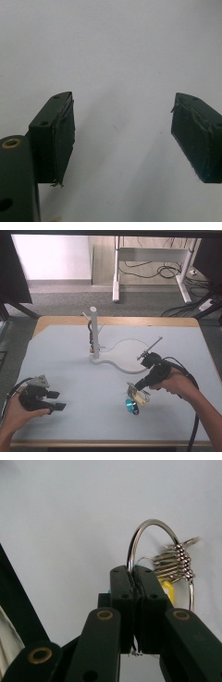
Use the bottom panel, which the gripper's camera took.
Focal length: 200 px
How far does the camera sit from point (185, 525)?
approximately 18.9 centimetres
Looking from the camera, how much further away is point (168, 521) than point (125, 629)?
approximately 11.4 centimetres
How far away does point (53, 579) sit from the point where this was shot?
approximately 23.5 centimetres
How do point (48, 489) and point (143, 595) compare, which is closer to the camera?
point (143, 595)
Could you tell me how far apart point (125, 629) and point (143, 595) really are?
approximately 1.6 centimetres
